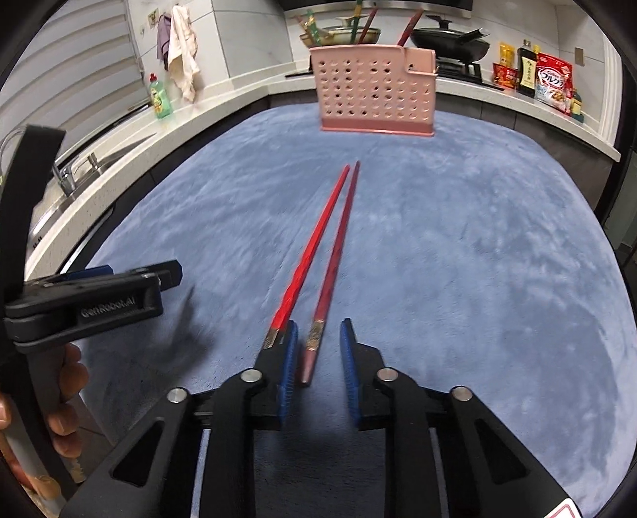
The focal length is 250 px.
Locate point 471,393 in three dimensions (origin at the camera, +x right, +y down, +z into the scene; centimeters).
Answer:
(5.0, 4.1, 6.2)

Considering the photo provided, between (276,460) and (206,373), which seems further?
(206,373)

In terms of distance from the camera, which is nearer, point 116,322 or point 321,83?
point 116,322

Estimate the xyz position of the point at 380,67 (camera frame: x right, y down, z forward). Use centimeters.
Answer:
(8.4, -27.7, 25.0)

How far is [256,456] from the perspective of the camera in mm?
99

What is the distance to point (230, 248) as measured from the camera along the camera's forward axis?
19.9 centimetres

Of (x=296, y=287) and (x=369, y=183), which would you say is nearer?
(x=296, y=287)

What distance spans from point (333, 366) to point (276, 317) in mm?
46

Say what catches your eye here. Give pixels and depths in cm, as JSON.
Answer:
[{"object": "blue mat", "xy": [457, 259], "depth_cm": 16.3}, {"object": "pink holder", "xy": [374, 93], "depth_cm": 28.5}]

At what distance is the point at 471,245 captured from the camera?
6.69 inches

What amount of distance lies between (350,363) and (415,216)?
0.152 metres

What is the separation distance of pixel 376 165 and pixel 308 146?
0.110 meters

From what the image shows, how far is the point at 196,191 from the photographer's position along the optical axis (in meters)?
0.280

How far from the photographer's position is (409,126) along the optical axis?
0.314 meters

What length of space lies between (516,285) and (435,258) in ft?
0.230

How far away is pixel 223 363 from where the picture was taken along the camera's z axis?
0.444ft

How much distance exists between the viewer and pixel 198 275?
0.185m

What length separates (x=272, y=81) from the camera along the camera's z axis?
25.87 inches
